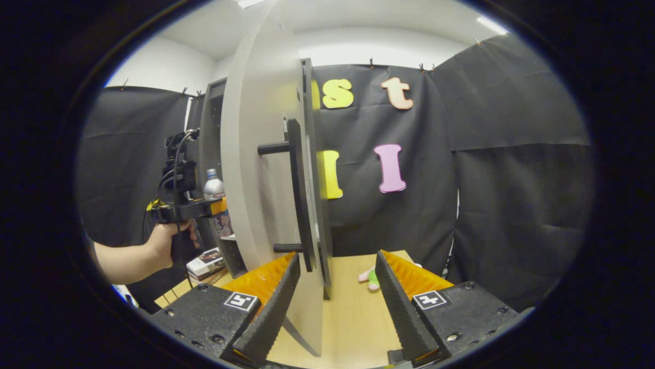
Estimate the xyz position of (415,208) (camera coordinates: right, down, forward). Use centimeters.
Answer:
(47.4, 14.7, 84.8)

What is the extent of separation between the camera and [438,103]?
80.5cm

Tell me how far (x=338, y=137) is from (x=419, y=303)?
93.9 centimetres

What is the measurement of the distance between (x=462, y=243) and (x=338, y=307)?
842 millimetres

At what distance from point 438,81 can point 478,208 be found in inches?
34.90

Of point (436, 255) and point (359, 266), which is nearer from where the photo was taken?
point (359, 266)

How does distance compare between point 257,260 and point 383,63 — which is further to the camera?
point 383,63

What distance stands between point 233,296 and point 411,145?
982 millimetres

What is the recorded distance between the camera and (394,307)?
2.92 inches

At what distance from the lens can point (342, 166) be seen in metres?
0.903

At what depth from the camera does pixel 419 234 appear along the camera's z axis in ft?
2.793

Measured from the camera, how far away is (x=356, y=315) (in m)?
0.366

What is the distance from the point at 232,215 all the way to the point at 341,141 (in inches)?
34.24

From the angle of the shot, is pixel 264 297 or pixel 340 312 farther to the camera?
pixel 340 312

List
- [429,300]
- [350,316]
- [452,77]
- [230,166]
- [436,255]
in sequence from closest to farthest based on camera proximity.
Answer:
1. [429,300]
2. [230,166]
3. [350,316]
4. [452,77]
5. [436,255]

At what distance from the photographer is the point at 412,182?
85.0 centimetres

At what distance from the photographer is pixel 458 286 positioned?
0.061m

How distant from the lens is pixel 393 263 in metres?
0.115

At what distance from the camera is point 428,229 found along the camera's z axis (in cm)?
84.2

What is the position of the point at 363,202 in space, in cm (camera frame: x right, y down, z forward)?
(18.7, 10.7, 88.3)

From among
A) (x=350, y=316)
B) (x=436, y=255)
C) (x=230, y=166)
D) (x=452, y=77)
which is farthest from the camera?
(x=436, y=255)

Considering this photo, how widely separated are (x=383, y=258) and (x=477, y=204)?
3.003 ft

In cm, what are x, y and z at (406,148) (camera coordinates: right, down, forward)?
(42.5, -22.0, 85.4)
